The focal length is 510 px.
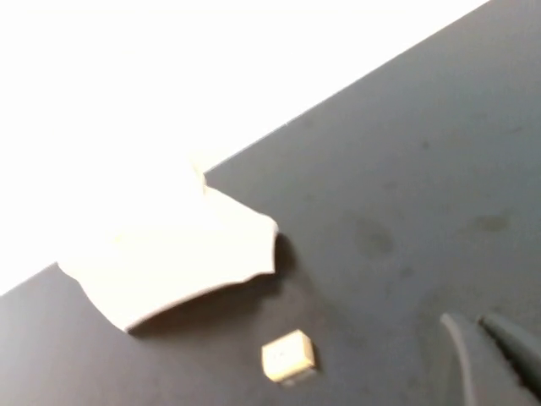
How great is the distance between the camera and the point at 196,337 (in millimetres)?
457

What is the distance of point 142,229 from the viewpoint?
1.661 ft

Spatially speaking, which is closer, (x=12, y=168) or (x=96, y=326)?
(x=96, y=326)

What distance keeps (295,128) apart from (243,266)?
0.221 m

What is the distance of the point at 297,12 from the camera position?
0.577m

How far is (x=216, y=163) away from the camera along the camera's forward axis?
692 mm

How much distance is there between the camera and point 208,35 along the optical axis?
59.2 cm

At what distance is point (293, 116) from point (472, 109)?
9.97 inches

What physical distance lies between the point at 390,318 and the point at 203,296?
20.6 cm

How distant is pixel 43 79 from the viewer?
2.058 feet

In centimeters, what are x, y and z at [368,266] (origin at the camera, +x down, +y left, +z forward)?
(4.0, -7.6, 39.1)

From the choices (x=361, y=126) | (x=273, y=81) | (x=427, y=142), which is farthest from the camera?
(x=273, y=81)

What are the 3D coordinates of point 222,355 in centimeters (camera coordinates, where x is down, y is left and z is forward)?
(11.6, 3.8, 42.0)

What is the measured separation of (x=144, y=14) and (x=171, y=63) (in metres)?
0.061

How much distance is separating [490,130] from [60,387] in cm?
47.5

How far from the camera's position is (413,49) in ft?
1.895

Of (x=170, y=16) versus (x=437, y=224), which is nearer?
(x=437, y=224)

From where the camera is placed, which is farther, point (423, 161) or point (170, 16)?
point (170, 16)

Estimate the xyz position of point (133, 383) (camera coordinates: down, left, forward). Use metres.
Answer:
(0.153, 0.122, 0.465)

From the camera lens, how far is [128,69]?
618mm

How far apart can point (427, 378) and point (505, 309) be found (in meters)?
0.061

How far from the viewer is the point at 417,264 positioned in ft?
1.197

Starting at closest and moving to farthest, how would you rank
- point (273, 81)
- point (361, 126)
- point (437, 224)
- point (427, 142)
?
point (437, 224) → point (427, 142) → point (361, 126) → point (273, 81)
